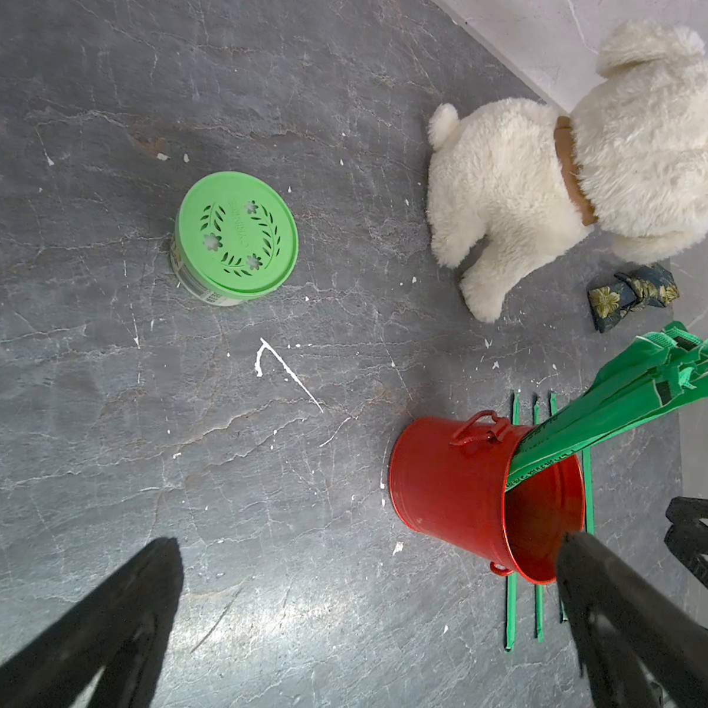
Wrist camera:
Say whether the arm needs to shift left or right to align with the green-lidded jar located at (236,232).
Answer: left
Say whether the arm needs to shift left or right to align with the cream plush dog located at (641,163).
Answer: right
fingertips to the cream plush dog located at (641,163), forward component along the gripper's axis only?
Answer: about 23 cm
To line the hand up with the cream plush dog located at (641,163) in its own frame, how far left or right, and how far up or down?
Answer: 18 cm right, 7 cm up
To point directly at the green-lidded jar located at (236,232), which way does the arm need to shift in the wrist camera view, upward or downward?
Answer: up
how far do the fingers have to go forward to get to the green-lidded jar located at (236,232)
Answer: about 16 cm
